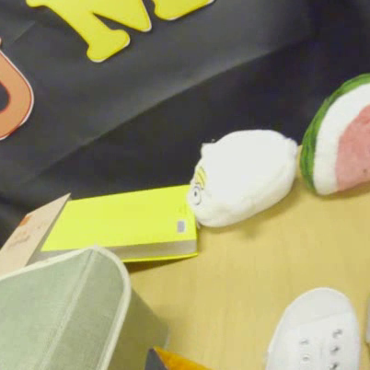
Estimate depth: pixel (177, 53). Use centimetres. The camera is 58.1 centimeters from pixel (177, 53).
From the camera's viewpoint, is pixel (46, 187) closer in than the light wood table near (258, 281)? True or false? False.
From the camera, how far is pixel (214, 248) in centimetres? It's 44.9 centimeters away.
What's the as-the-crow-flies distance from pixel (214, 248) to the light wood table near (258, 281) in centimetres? Around 11.3 centimeters.
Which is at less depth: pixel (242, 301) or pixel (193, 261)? That would be pixel (242, 301).
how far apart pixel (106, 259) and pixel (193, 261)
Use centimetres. I get 19.3 centimeters.
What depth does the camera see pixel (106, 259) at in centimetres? Depth: 27.6 centimeters.
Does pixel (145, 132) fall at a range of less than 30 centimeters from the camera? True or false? False.
